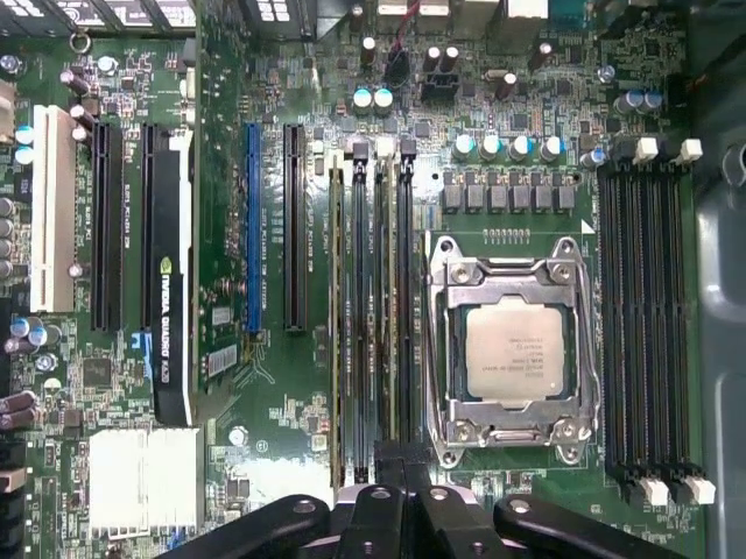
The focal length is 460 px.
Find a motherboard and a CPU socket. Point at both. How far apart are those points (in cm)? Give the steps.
Motherboard: pixel (405, 226), depth ≈ 20.7 cm
CPU socket: pixel (508, 342), depth ≈ 20.2 cm
Difference in the image plane ≈ 6.8 cm
Depth difference = 20.7 - 20.2 = 0.5 cm
Straight-line distance = √(difference in the image plane² + depth difference²) = √(6.8² + 0.5²) = 6.8 cm
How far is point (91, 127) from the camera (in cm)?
20.1
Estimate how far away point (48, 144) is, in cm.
19.0
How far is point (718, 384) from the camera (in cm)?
20.5
